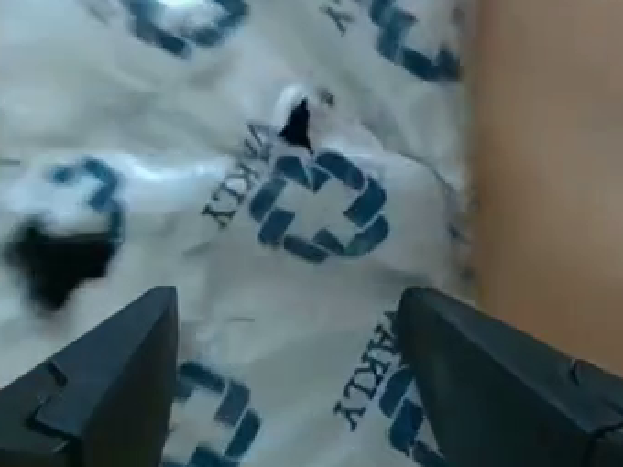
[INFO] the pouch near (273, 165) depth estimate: 141mm
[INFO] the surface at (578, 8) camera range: 117mm
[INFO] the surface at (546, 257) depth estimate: 123mm
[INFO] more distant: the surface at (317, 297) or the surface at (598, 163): The surface at (317, 297)
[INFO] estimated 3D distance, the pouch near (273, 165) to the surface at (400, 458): 73mm
